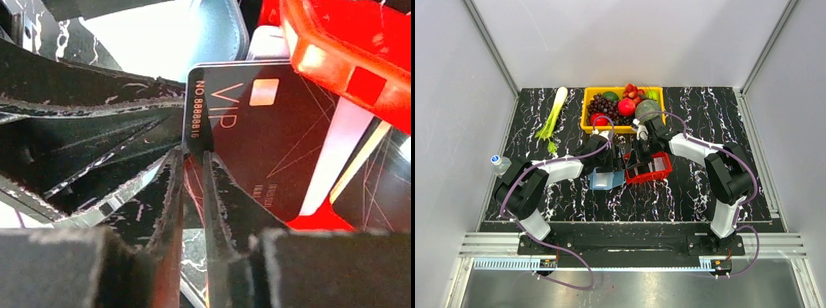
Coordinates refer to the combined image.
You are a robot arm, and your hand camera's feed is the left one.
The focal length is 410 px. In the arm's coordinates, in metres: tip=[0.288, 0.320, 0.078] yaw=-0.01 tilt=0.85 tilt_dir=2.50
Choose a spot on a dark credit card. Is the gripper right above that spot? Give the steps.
Dark credit card: at (273, 130)
Spot straight below the gripper: (195, 160)
Gap right in the image ≈ 0.020 m
Gap up in the image ≈ 0.012 m
Image right, in the arm's axes = (cos(yaw), sin(yaw)) = (cos(-0.01), sin(-0.01)) = (1.000, -0.010)
Image up, in the arm's axes = (-sin(yaw), cos(yaw)) = (0.010, 1.000)
Move = gap right × image right + gap up × image up = 0.020 × (1.000, -0.010) + 0.012 × (0.010, 1.000) = (0.020, 0.012) m
Target = tip + move = (0.288, 0.320) + (0.020, 0.012) = (0.308, 0.332) m
Distance to move = √(0.020² + 0.012²) = 0.023 m
Lined up (within 0.02 m)? 0.023 ≥ 0.02, so no
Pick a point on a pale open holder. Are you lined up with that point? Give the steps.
Pale open holder: at (165, 21)
Spot straight below the gripper: (195, 160)
Gap right in the image ≈ -0.075 m
Gap up in the image ≈ 0.032 m
Image right, in the arm's axes = (cos(yaw), sin(yaw)) = (cos(-0.01), sin(-0.01)) = (1.000, -0.010)
Image up, in the arm's axes = (-sin(yaw), cos(yaw)) = (0.010, 1.000)
Move = gap right × image right + gap up × image up = -0.075 × (1.000, -0.010) + 0.032 × (0.010, 1.000) = (-0.075, 0.033) m
Target = tip + move = (0.288, 0.320) + (-0.075, 0.033) = (0.213, 0.353) m
Distance to move = √((-0.075)² + 0.033²) = 0.082 m
Lined up (within 0.02 m)? 0.082 ≥ 0.02, so no
